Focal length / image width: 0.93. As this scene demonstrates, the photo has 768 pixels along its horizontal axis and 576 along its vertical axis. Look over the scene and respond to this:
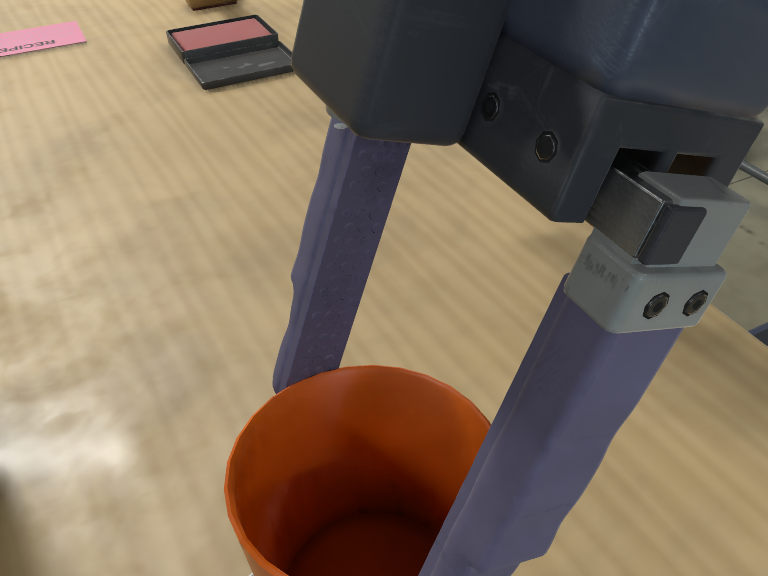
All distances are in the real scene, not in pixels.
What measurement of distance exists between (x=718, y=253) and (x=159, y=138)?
61.1 centimetres

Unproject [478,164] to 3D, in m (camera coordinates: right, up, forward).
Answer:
(0.080, 0.104, 0.609)

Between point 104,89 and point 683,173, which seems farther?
point 104,89

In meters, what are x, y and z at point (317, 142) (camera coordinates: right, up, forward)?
(-0.059, 0.130, 0.643)

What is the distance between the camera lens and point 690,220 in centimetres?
10.2

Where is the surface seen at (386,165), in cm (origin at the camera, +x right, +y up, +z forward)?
(0.1, 3.2, 18.8)

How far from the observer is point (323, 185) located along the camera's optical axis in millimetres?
192

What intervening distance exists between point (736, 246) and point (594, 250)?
2131mm

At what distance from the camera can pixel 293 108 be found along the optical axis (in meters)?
0.70

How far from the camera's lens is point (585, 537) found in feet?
1.12

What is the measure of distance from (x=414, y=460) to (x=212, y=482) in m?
0.17

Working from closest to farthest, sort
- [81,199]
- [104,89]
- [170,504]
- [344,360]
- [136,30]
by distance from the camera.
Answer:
1. [170,504]
2. [344,360]
3. [81,199]
4. [104,89]
5. [136,30]

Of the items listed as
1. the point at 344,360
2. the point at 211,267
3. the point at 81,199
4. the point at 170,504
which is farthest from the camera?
the point at 81,199

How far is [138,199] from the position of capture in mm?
574

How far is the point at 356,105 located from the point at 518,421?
62 mm

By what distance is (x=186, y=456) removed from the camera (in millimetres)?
380

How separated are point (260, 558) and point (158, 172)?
1.604 feet

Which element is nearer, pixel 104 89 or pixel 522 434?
pixel 522 434

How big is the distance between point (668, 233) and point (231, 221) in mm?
475

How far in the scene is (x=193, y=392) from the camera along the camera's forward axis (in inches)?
16.34

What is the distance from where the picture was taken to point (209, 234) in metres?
0.54

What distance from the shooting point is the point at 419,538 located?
0.25 metres

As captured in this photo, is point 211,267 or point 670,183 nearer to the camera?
point 670,183
